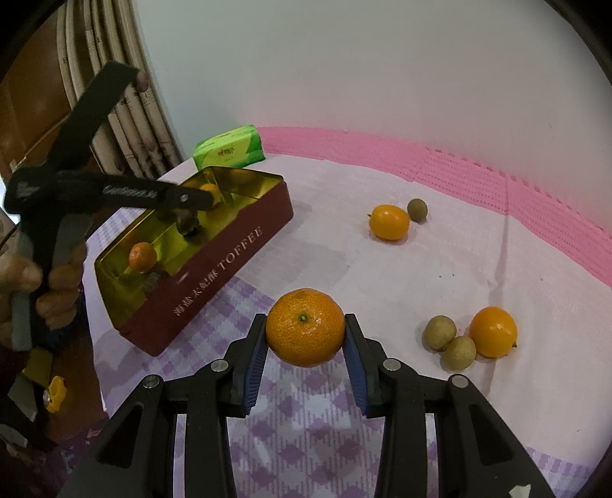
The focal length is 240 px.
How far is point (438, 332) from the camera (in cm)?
13.7
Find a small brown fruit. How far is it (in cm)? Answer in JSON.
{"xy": [417, 210], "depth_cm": 22.8}
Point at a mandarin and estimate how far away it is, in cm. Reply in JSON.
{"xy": [305, 326], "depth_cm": 9.9}
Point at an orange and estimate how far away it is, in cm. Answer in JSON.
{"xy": [389, 222], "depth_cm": 21.0}
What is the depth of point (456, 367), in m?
0.124
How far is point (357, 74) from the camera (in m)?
0.345
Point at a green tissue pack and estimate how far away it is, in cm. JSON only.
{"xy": [230, 151], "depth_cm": 38.9}
